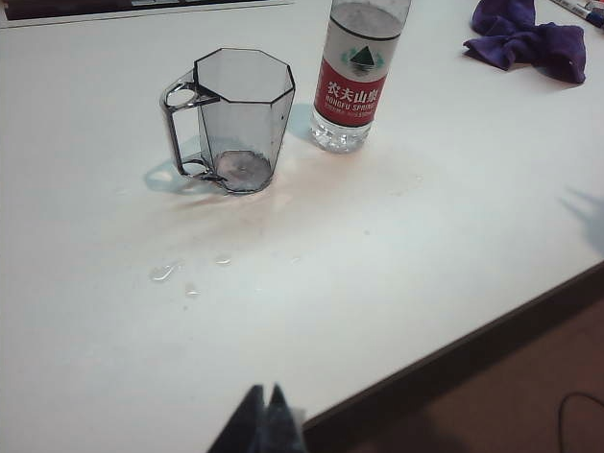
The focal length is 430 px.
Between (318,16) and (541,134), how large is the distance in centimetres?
36.3

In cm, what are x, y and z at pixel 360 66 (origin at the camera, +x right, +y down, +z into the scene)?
(5.2, -14.2, 38.9)

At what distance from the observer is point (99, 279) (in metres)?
0.330

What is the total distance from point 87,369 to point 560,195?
0.475 meters

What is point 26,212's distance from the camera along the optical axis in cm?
36.0

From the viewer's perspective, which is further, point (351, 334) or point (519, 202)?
point (519, 202)

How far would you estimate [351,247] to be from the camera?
0.384 meters

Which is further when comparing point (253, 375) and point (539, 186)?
point (539, 186)

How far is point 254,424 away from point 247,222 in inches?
12.01

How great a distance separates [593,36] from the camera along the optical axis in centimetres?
77.8

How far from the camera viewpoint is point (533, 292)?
1.247ft

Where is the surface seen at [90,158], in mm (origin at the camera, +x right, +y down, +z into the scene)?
(-195, -63, 409)

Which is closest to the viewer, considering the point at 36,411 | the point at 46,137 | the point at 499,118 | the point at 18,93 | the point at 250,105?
the point at 36,411

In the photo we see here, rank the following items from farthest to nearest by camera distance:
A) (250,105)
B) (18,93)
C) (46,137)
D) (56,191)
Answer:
(18,93), (46,137), (56,191), (250,105)

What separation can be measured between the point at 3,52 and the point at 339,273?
1.491 ft

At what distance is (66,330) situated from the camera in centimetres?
30.2

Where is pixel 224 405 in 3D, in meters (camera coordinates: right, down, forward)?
(-0.050, 0.116, 0.284)

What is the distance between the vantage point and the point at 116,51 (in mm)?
528

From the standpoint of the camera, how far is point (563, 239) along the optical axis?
42.8 cm

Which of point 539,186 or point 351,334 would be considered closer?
point 351,334

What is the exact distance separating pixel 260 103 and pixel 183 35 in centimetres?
31.6

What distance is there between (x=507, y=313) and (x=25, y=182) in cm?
42.3

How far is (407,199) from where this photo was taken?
0.434 metres
